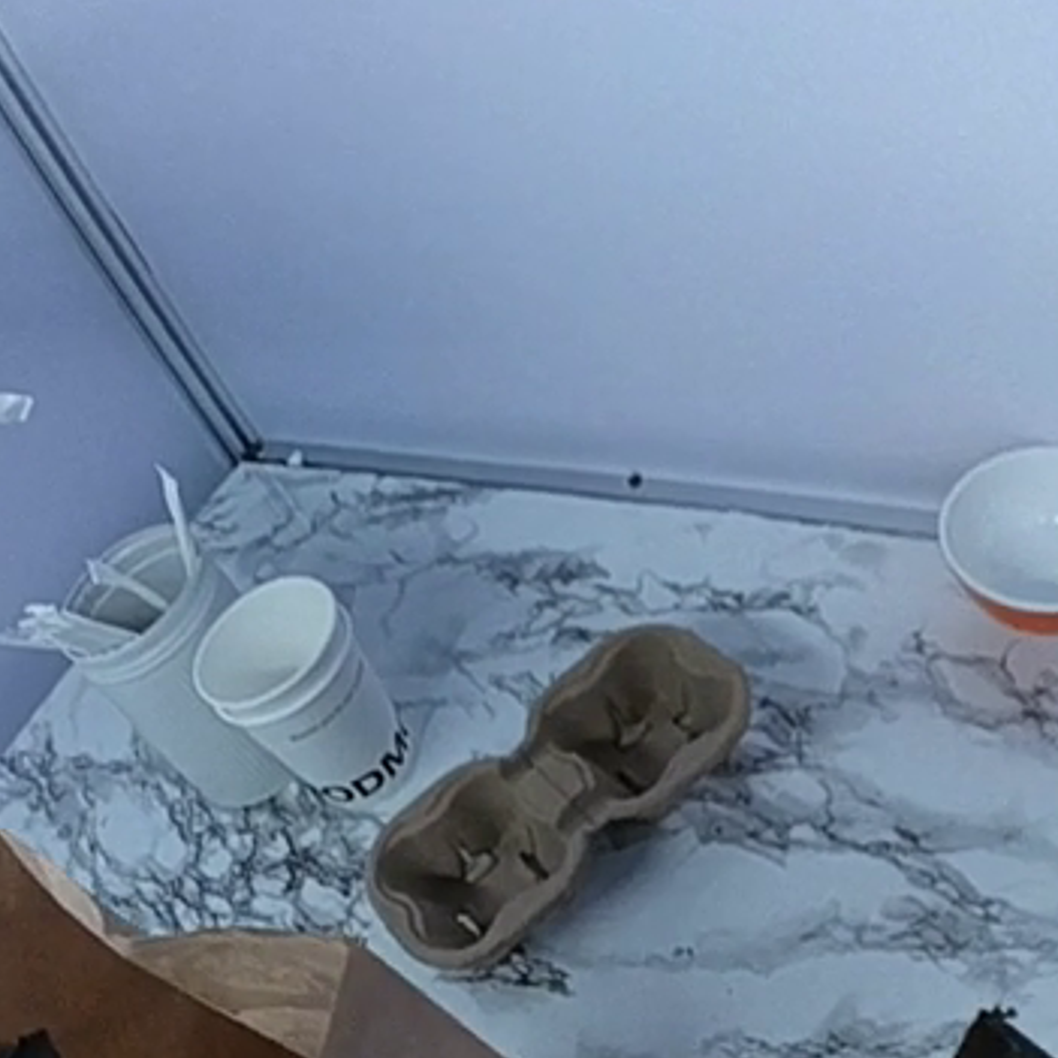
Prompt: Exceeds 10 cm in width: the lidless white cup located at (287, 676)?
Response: nope

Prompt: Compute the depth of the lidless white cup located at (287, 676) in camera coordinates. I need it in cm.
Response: 54.1 cm

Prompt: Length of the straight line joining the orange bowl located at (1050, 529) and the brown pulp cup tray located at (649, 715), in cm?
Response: 24.5 cm

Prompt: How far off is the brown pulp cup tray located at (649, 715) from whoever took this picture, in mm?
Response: 560 mm

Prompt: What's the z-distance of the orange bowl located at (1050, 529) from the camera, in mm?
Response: 510 mm

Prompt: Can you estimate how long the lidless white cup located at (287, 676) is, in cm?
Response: 13.8 cm

